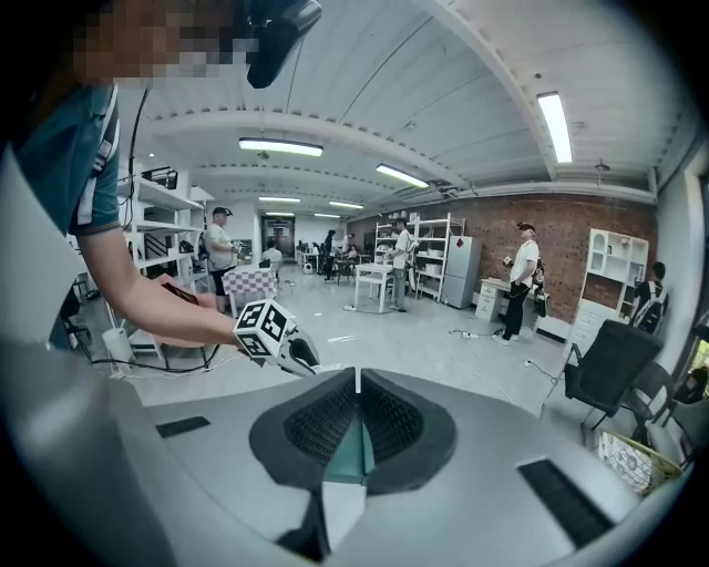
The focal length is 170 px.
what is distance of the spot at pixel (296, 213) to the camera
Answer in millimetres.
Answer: 6004
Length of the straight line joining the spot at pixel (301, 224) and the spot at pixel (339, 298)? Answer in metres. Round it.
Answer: 3.83
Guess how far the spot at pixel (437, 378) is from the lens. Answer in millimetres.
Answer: 1515
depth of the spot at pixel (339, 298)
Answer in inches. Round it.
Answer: 155
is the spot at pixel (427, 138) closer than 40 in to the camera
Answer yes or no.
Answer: no
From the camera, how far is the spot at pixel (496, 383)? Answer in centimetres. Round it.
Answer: 132
